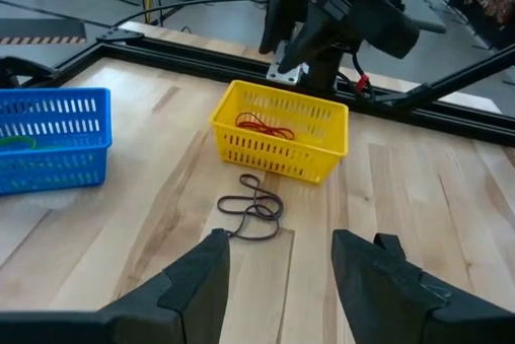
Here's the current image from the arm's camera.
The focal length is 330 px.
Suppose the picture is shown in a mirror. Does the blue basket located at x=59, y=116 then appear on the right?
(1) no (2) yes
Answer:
2
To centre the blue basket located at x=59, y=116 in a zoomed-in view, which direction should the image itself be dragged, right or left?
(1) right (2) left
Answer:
1
